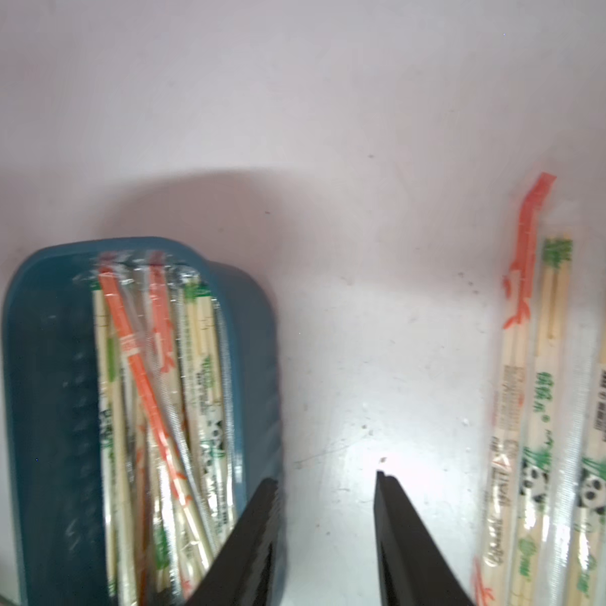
**how far till the fingertips are even with the teal storage box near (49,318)
(in cm)**
Around 12.9cm

**Compute the lateral displacement of the teal storage box from the center of the fingertips. (in cm)**
Left 18.7cm

